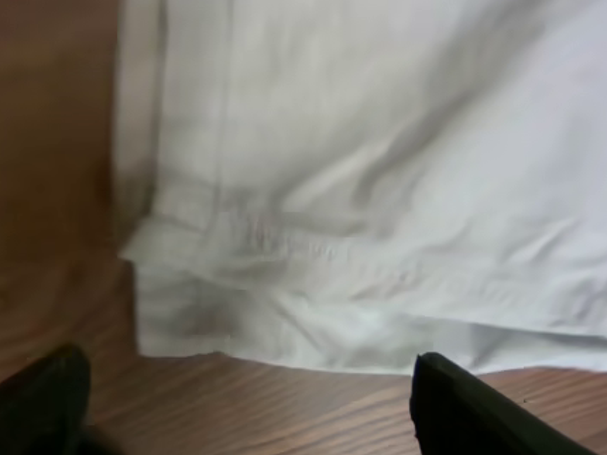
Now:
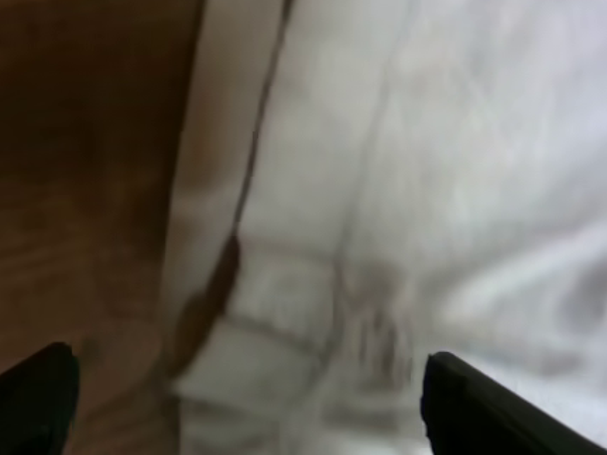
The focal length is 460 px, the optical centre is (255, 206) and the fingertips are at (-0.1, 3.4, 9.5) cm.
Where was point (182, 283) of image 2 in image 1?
[124, 214]
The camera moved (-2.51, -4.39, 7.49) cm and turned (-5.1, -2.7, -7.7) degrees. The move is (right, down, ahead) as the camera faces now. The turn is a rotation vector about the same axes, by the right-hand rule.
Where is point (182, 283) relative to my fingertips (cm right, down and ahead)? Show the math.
In image 1: (124, 214)
Lens distortion: small
With the camera's turn undone = (124, 214) rotated by (5.1, 2.7, 7.7) degrees = (149, 157)
Parallax in y = 157 - 283 = -126 px
Pixels from centre = 157 - 206 = -49 px
Depth = (focal length * move down - pixels from centre * move ahead) / parallax = (460 * (-4.39) - (-49) * 7.49) / (-126) = (-2019.4 - (-367.01)) / (-126) = -1652.39 / (-126) = 13.1 cm
Right of the camera = (x - centre x) * depth / focal length = (182 - 255) * 13.1 / 460 = -2.1 cm
Down from the camera = (y - centre y) * depth / focal length = (283 - 206) * 13.1 / 460 = 2.2 cm
From the fingertips = (right, down, depth) - fingertips = (-2.1, 2.2, 13.1) - (-0.1, 3.4, 9.5) = (-2.0, -1.2, 3.6) cm
Would closing now pinch that exact spot? no
